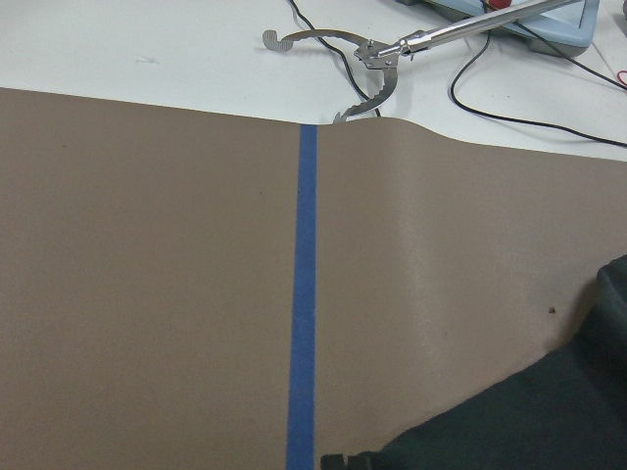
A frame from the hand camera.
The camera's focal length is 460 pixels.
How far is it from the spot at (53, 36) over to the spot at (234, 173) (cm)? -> 36.1 centimeters
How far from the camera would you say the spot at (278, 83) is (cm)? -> 47.4 centimeters
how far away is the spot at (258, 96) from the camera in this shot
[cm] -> 45.6 centimeters
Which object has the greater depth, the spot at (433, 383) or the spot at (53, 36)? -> the spot at (53, 36)
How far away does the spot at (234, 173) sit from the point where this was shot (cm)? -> 24.3 centimeters
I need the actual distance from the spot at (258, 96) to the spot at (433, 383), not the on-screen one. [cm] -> 35.1 centimeters
